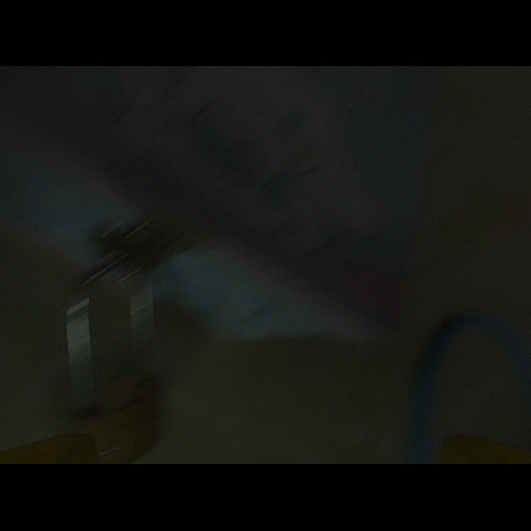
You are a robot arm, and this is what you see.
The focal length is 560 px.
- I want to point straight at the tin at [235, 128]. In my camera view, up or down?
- Looks like up.
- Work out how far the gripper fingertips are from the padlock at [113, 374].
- My estimate: 11 centimetres.
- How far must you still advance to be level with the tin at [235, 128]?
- 7 centimetres in the pointing direction.
